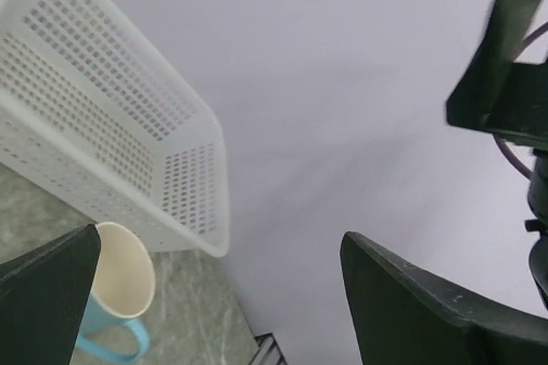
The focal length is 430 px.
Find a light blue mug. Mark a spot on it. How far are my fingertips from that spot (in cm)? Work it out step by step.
Where the fingertips would meet: pixel (217, 240), depth ≈ 14.9 cm
Light blue mug: pixel (123, 289), depth ≈ 38.8 cm
Ahead = object depth − fingertip depth = 38.8 − 14.9 = 23.9 cm
Right of the fingertips ≈ -9.6 cm
Down from the fingertips ≈ 7.4 cm
Distance = √(ahead² + right² + down²) = √(23.9² + (-9.6)² + 7.4²) = 26.8 cm
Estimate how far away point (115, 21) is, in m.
0.532
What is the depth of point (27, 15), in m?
0.501
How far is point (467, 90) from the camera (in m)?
0.219
